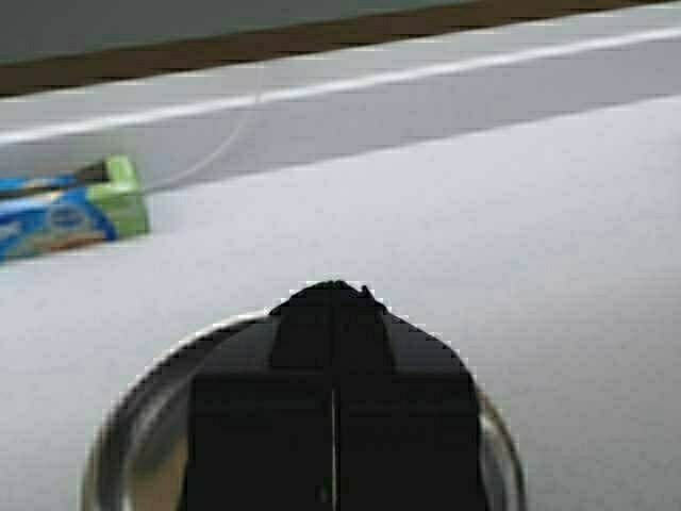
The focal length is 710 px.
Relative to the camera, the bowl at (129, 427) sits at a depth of 50.3 cm.
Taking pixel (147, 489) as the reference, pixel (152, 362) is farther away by 10.3 cm.
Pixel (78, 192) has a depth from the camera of 65.1 cm.
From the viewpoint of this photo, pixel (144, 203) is 68.5 cm away.
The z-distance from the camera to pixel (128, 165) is 67.3 cm.
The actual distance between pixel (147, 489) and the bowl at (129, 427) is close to 4.5 cm.
